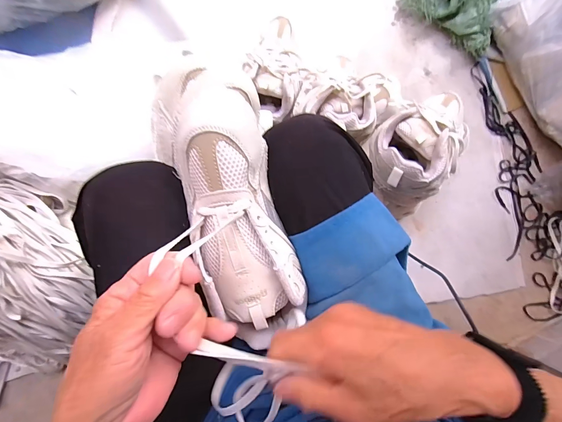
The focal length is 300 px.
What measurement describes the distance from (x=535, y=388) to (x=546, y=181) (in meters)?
0.809

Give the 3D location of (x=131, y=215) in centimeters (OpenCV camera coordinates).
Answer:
(-12.8, 0.4, 26.0)

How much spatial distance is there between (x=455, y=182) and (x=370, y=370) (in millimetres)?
739

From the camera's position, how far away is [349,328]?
188 millimetres

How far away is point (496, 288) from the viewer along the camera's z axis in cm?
75.4

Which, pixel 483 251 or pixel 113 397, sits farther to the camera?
pixel 483 251

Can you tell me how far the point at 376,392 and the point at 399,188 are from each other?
0.380 m

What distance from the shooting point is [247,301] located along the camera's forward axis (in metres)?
0.266

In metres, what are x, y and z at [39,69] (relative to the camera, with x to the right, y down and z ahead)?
(-0.410, -0.241, 0.516)

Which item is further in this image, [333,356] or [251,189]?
[251,189]

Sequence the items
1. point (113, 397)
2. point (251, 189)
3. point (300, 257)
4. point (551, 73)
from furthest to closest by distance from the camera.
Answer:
point (551, 73) > point (300, 257) > point (251, 189) > point (113, 397)

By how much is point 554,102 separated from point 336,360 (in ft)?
3.047

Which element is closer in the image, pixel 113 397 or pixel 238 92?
pixel 113 397

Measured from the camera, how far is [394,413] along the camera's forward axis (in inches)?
6.76

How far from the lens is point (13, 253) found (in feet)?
1.424

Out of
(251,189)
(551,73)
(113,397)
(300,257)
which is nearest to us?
(113,397)

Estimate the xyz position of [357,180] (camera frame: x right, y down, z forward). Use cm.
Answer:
(7.9, -3.2, 31.3)

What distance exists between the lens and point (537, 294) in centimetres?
77.9

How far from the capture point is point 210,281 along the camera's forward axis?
0.256 meters

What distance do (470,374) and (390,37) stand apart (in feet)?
2.764

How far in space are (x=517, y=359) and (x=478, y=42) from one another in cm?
83.7

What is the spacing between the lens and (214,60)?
605mm

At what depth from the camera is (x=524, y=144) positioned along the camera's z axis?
0.816 metres
